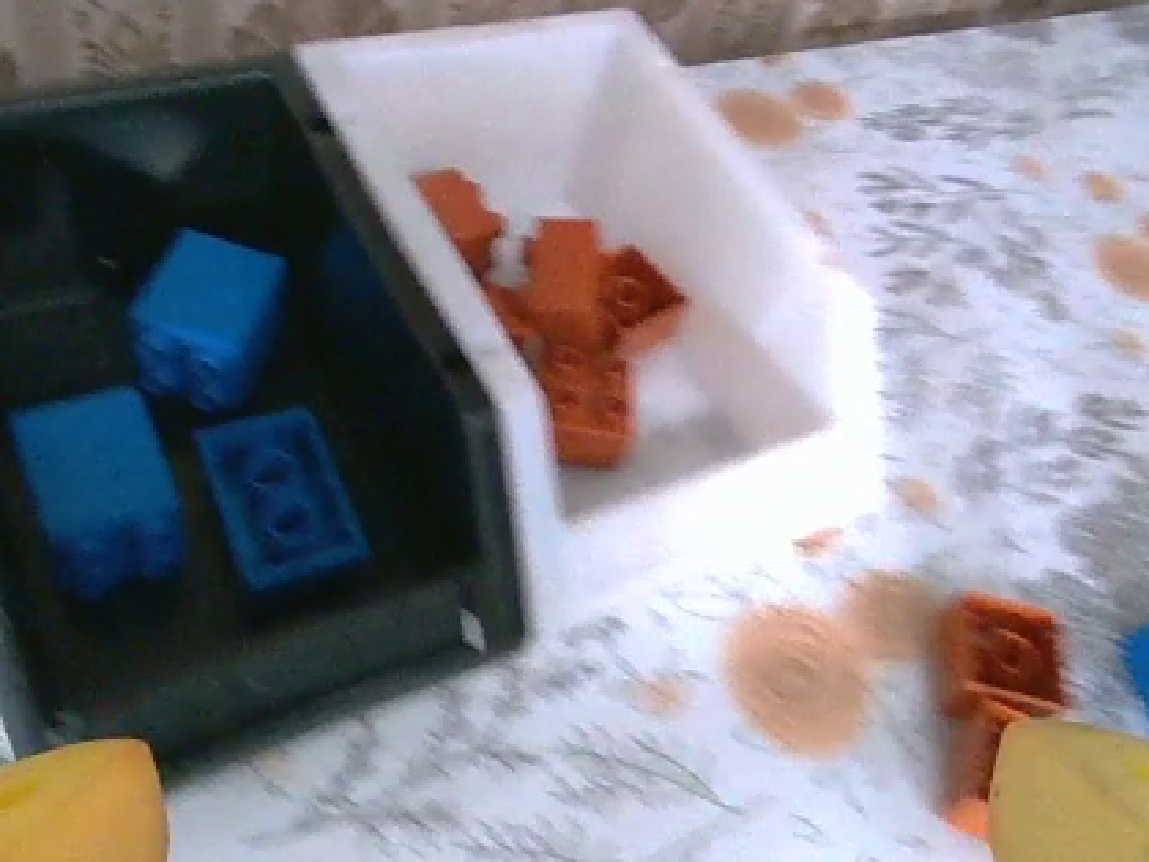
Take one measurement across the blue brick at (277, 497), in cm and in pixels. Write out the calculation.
Actual size ≈ 3.2 cm
Edge pixels: (223, 516), (337, 478)
Size in the image = √((337 - 223)² + (516 - 478)²) = 120 px
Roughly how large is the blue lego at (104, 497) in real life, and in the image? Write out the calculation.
Actual size ≈ 4.9 cm
Edge pixels: (73, 399), (131, 578)
Size in the image = √((131 - 73)² + (578 - 399)²) = 188 px
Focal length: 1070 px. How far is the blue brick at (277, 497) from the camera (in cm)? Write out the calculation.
Distance from the camera = focal length × actual size / size in the image = 1070 × 3.2 / 120 = 28.5 cm
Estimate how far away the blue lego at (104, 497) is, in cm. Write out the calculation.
Distance from the camera = focal length × actual size / size in the image = 1070 × 4.9 / 188 = 27.9 cm
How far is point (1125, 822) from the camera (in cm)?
7.3
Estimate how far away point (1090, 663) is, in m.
0.34
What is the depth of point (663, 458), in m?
0.35
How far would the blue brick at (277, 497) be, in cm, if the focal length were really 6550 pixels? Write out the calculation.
Distance from the camera = focal length × actual size / size in the image = 6550 × 3.2 / 120 = 174.7 cm
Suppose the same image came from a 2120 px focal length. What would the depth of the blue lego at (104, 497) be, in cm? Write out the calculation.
Distance from the camera = focal length × actual size / size in the image = 2120 × 4.9 / 188 = 55.3 cm
